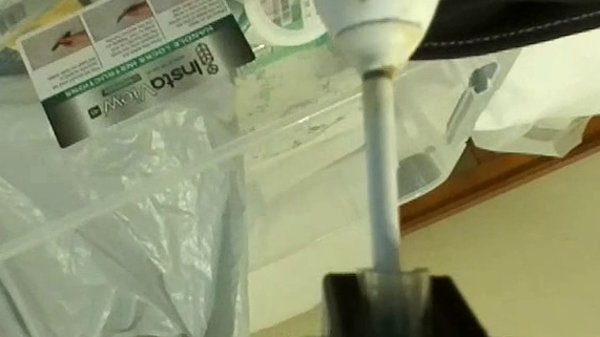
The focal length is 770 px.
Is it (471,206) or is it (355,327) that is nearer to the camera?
(355,327)

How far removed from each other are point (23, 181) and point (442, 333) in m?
0.62

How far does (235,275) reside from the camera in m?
0.77

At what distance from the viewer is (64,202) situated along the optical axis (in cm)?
71.0

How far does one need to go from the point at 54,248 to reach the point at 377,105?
0.62m

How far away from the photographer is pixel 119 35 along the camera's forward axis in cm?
57.3

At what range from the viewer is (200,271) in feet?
2.53

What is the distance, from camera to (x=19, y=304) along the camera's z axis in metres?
0.71

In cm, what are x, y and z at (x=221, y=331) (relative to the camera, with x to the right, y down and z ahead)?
(-8.3, 17.0, 78.9)

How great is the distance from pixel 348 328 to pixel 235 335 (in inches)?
26.10

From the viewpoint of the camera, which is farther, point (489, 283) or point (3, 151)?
point (489, 283)

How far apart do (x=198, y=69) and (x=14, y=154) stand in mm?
237

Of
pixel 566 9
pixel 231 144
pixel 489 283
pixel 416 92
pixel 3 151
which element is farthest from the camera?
pixel 489 283

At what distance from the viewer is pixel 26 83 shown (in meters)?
0.69

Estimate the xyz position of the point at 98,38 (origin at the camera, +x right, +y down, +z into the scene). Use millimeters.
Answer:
(-150, -96, 573)

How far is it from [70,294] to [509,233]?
43.02 inches

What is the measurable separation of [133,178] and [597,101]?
582mm

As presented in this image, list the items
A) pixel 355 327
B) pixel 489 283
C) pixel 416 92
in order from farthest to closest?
1. pixel 489 283
2. pixel 416 92
3. pixel 355 327

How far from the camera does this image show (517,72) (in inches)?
32.55

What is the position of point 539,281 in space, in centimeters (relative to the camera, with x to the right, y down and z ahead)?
(48.6, 23.4, 159.2)

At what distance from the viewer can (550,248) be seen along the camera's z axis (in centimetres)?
160.4

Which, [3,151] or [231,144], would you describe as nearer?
[231,144]

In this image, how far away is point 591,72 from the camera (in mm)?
899
